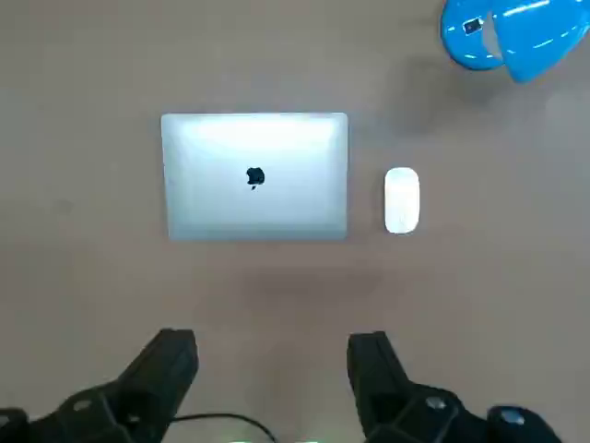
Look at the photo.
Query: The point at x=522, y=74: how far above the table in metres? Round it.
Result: 0.26
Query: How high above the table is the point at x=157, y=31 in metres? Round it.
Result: 0.00
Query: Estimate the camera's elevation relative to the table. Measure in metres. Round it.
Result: 0.61
